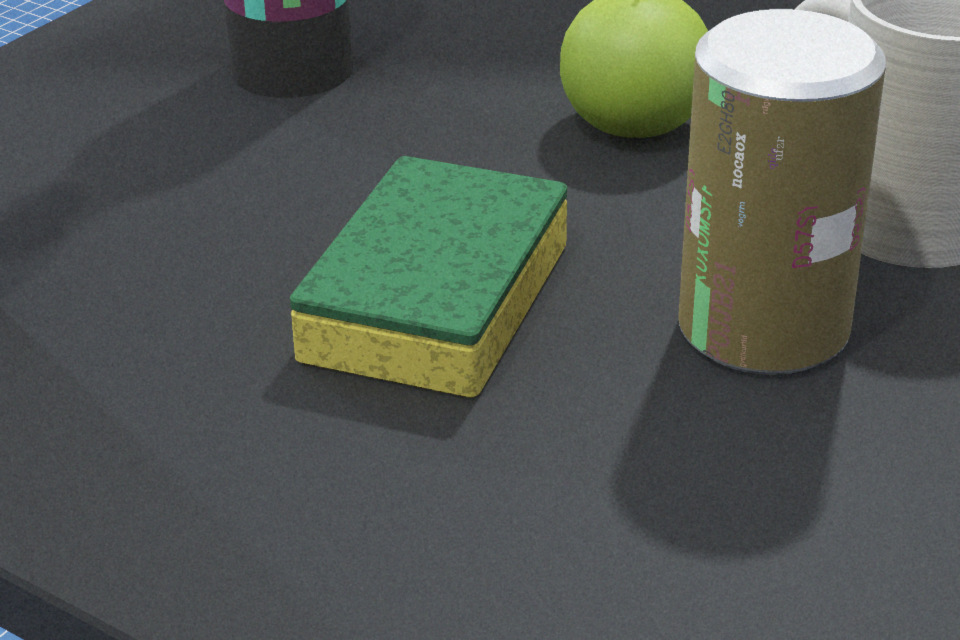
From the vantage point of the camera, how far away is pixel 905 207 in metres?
0.717

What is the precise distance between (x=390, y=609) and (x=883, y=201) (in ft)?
0.920

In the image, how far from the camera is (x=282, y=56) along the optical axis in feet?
2.776

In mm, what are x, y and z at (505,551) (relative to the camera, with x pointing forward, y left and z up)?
(592, -8, -77)

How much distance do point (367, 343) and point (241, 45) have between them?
247 millimetres

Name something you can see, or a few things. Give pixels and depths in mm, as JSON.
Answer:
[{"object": "can", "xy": [778, 188], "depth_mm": 621}, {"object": "sponge", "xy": [431, 276], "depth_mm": 673}]

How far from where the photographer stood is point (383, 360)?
26.09 inches

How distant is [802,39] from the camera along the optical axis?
0.629 m

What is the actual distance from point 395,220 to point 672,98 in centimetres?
15.5

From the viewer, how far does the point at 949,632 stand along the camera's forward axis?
1.834 feet

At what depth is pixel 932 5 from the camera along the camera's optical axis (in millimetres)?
739

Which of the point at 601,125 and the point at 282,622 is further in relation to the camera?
the point at 601,125

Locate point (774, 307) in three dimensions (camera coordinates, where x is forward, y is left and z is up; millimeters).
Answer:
(649, -107, 5)

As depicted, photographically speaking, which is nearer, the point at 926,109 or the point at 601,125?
the point at 926,109

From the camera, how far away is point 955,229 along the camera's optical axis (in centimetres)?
72.1

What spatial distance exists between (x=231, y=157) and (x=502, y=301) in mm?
200

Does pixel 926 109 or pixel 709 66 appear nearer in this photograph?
pixel 709 66

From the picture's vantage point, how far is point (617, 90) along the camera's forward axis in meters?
0.785
